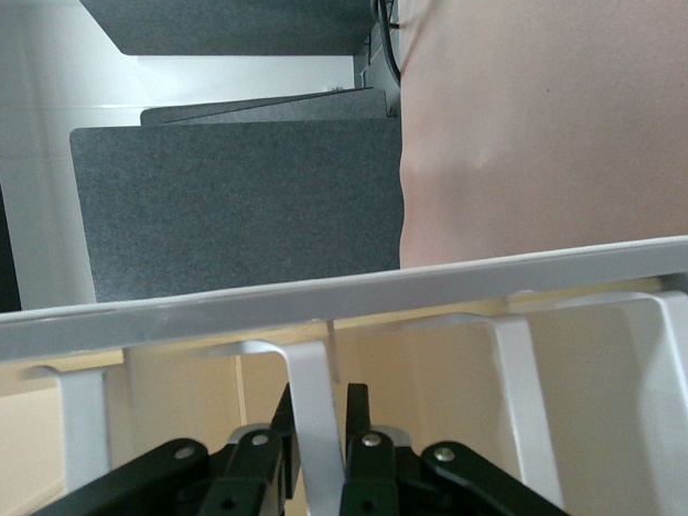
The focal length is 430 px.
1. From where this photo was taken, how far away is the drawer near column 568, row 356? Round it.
Roughly 7 in.
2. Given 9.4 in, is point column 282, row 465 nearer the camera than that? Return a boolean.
True
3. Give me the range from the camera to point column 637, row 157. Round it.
Roughly 8 in.
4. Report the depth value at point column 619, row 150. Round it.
Roughly 8 in.
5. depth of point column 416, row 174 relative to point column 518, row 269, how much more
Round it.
Roughly 14 in.
